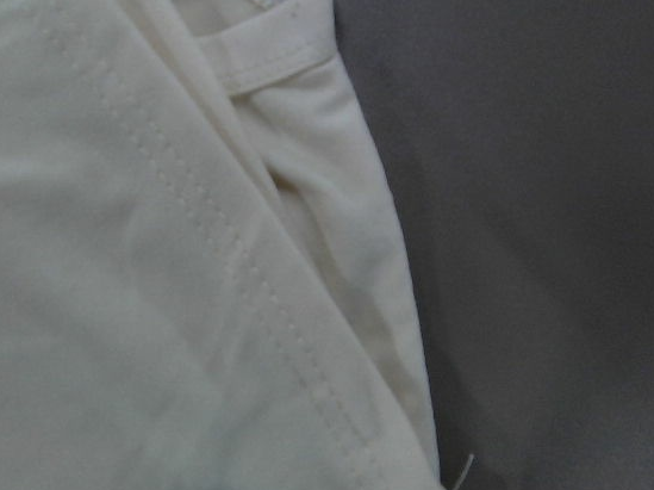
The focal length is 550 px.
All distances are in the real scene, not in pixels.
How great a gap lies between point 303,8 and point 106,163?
6.2 cm

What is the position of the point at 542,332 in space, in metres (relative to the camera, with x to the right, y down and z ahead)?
(0.056, 0.023, 0.145)

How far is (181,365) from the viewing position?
13.5 centimetres

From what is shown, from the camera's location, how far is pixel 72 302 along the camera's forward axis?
0.13 m

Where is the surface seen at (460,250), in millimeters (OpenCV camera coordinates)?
(35, 2, 144)

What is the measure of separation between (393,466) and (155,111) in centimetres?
10.5

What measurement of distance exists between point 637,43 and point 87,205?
0.484ft

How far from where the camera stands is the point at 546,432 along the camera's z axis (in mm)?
146

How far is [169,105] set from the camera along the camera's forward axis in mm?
136

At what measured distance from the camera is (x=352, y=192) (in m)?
0.14

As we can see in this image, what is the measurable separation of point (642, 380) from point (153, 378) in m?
0.13

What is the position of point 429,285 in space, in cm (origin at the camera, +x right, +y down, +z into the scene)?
(2.7, 1.0, 14.4)

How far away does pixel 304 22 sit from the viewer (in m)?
0.13

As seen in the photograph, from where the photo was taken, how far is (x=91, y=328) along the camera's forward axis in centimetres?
13.3

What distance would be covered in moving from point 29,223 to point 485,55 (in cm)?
12.2

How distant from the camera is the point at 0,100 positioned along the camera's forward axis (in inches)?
5.14

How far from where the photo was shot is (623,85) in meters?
0.14

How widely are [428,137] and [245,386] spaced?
0.256 ft
